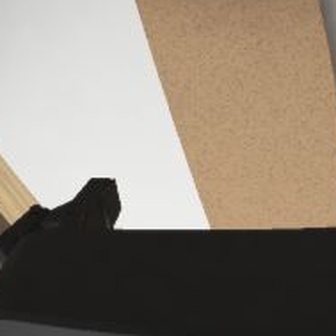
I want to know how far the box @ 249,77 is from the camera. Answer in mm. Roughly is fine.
I'd estimate 257 mm.
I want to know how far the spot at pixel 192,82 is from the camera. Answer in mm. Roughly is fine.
I'd estimate 269 mm.
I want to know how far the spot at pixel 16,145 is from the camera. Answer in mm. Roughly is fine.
I'd estimate 435 mm.
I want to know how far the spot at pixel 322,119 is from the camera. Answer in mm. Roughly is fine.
I'd estimate 258 mm.
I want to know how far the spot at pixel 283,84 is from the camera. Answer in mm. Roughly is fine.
I'd estimate 254 mm.
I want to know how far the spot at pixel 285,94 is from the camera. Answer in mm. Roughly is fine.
I'd estimate 257 mm.
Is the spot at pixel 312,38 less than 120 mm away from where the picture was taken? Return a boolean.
False
